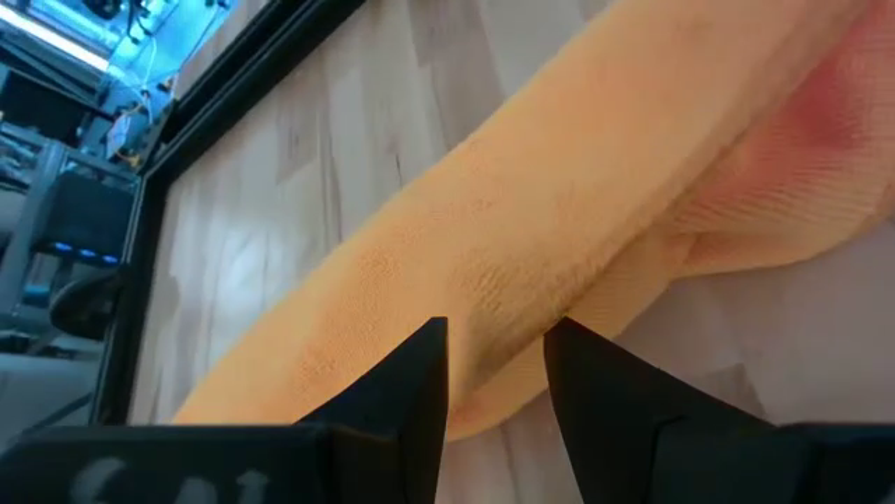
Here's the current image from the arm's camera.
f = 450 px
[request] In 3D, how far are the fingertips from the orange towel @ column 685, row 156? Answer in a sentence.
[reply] The orange towel is 0.064 m away.
